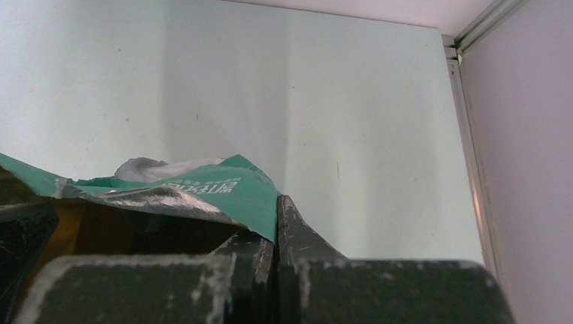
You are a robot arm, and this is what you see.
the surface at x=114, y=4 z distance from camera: 21 in
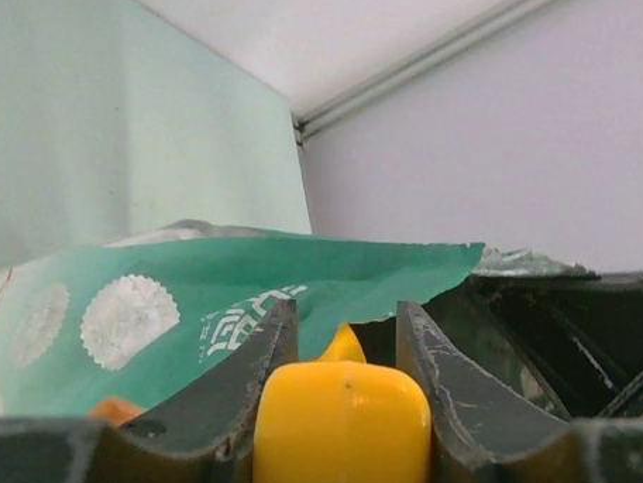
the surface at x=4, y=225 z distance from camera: 19 in
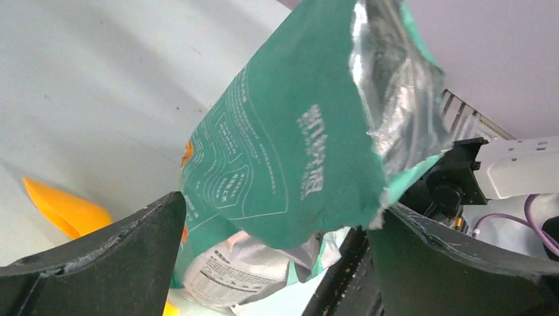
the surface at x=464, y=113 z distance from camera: 27 in
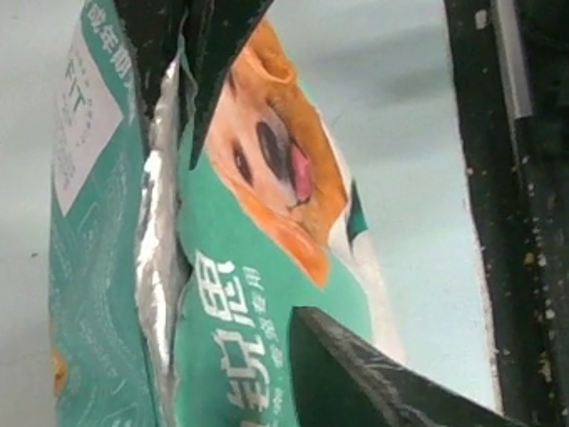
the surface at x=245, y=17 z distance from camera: 5 in
